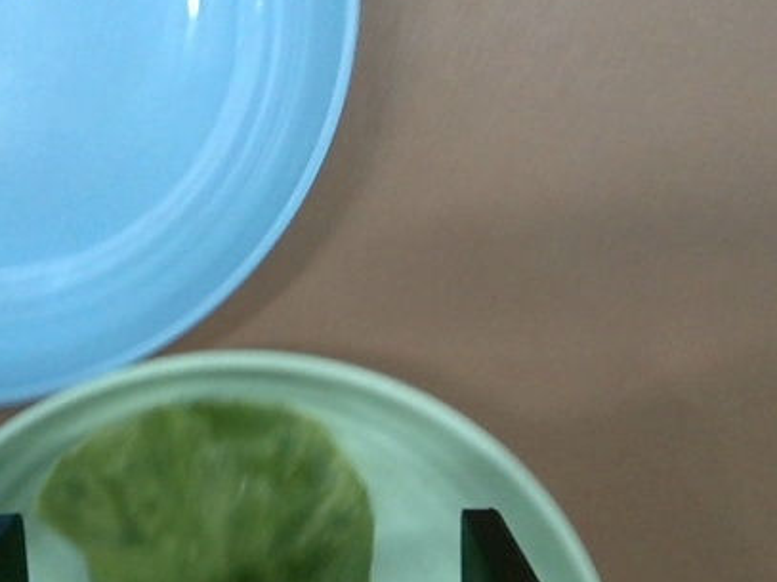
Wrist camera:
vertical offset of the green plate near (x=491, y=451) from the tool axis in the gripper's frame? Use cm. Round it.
Up: 1cm.
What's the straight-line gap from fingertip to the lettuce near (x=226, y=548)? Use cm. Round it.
3cm.
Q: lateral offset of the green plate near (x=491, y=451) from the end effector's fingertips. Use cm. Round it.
Right: 6cm.
